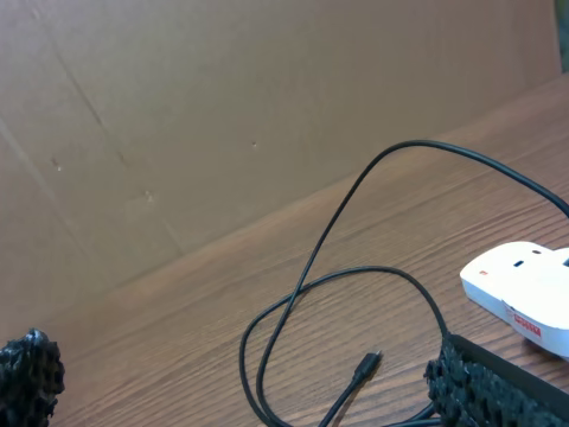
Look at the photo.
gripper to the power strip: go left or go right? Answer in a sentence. Relative to the end effector, the power strip falls on the right.
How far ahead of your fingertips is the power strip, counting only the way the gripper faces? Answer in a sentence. Along where the gripper points, the separation between its tips and the power strip is 0.106 metres.
